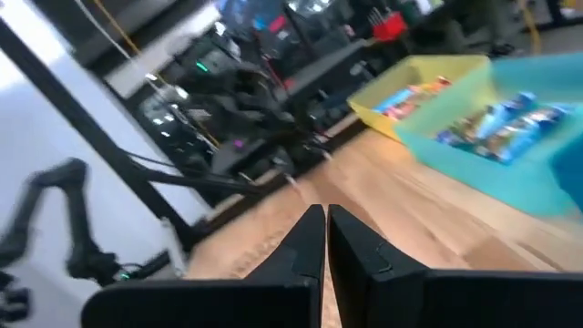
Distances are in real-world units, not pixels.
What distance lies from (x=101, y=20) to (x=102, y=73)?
478mm

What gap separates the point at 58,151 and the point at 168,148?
1.185 meters

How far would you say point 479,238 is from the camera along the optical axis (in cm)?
29.0

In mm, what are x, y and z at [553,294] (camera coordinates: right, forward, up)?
(31, 36, -16)

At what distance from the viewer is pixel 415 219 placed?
0.365 meters

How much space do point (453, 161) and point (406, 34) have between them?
85.14 inches

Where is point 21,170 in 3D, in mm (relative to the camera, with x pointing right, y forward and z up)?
(-1754, 1879, -51)

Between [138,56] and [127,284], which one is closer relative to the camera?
[127,284]

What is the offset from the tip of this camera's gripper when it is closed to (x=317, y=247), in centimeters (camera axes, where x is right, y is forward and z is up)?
(-0.5, -3.8, -0.2)

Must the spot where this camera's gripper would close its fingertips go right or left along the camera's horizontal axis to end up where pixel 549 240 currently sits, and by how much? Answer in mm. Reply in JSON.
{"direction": "right", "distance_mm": 203}

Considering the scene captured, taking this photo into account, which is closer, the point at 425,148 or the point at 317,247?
the point at 317,247

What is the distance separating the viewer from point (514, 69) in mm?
422

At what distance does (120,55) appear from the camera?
2.860 m

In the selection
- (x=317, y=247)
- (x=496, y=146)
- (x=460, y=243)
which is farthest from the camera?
(x=496, y=146)

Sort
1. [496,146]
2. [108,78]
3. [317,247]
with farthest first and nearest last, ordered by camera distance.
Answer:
[108,78], [496,146], [317,247]

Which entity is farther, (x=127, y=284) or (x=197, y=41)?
(x=197, y=41)

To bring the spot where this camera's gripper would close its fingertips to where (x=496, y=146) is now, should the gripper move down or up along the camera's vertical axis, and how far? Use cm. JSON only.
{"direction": "up", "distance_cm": 3.9}

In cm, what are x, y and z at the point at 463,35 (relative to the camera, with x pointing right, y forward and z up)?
(156.4, 276.1, 119.5)

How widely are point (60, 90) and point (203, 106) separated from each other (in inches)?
16.07

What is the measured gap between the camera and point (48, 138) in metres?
1.998

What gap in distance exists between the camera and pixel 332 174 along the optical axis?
63.0 cm

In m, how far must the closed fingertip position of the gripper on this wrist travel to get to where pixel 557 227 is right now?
0.261

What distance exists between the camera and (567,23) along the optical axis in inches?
95.73

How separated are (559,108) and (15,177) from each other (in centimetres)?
257.2

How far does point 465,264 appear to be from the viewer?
27.6 centimetres

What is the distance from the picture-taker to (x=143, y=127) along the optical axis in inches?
119.65

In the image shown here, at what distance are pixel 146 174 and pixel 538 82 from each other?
2.490 feet
